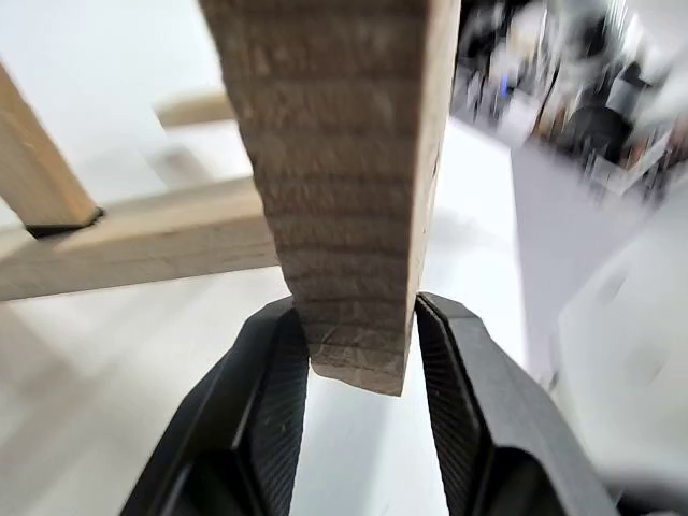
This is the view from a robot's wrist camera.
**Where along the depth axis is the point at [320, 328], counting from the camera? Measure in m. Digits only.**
0.082

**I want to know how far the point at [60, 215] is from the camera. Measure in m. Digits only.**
0.111

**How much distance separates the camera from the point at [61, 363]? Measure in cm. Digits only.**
16.1

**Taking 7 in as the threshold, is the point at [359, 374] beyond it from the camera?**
No.

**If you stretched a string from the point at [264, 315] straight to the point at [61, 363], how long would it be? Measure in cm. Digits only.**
15.4

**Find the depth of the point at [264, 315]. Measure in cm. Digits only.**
7.7

